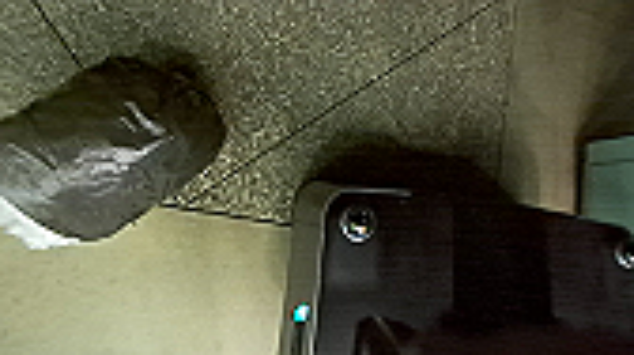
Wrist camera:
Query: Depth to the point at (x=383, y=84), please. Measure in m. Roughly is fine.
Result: 0.88 m
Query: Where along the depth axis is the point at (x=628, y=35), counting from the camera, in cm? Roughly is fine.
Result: 110 cm
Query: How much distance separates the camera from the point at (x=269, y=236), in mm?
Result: 781 mm
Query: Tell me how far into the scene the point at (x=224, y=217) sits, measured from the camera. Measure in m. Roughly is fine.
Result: 0.76 m
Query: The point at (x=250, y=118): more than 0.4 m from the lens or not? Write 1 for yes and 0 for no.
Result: 1
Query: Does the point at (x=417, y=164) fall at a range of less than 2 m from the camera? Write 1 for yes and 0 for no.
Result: 1
